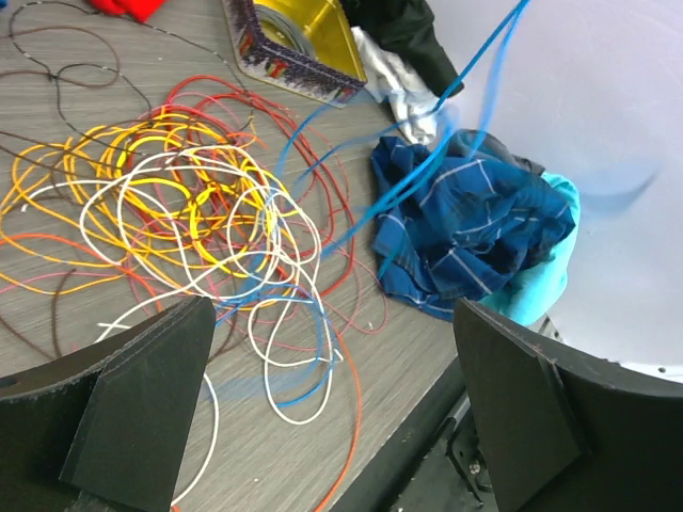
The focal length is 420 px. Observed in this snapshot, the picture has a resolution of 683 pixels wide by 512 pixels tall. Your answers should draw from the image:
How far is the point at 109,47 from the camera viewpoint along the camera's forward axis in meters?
0.38

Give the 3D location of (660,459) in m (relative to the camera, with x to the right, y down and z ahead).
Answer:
(0.043, 0.028, 0.057)

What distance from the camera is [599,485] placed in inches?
2.77

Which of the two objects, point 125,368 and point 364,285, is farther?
point 364,285

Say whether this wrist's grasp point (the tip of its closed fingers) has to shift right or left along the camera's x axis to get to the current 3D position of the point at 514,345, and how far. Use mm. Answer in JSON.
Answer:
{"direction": "right", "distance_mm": 45}

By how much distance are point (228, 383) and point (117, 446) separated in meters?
0.24

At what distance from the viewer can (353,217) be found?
1.661 ft

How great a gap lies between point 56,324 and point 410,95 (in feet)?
1.81

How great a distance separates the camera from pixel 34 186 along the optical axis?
0.934 feet

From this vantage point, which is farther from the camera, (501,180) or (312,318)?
(501,180)

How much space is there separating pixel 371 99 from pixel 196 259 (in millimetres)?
439

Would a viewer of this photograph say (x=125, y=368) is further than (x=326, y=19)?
No

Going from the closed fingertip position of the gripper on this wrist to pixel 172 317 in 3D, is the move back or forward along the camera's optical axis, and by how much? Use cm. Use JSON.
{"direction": "back", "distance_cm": 2.9}

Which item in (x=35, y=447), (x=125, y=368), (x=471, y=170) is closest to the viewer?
(x=35, y=447)

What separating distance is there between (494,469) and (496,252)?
449 mm

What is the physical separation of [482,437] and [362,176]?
1.506ft

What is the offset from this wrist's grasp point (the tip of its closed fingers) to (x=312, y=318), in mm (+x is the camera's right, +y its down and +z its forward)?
(-25, 39, 248)

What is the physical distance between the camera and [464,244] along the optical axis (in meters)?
0.50

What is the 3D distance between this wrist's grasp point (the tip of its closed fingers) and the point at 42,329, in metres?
0.21

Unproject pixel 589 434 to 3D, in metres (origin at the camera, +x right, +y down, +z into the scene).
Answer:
(0.042, 0.030, 0.071)

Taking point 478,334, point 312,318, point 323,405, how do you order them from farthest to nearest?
point 312,318
point 323,405
point 478,334

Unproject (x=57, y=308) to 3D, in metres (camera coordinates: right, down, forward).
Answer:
(-0.183, 0.032, 0.265)

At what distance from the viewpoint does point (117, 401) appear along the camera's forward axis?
0.09m

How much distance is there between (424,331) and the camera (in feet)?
1.64

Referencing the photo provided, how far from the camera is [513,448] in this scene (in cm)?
10.1

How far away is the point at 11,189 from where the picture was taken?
0.907 ft
